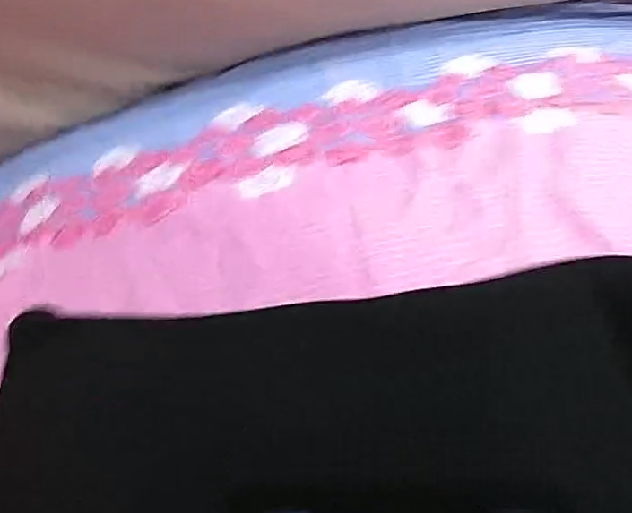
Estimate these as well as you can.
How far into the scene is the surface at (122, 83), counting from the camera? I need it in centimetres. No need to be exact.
about 48 cm

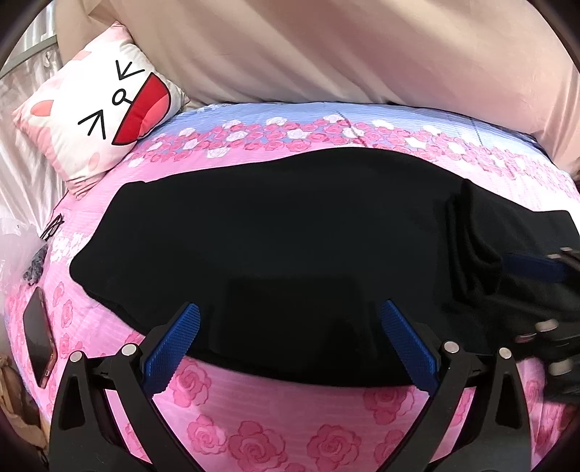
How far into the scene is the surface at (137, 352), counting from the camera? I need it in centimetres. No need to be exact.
about 6 cm

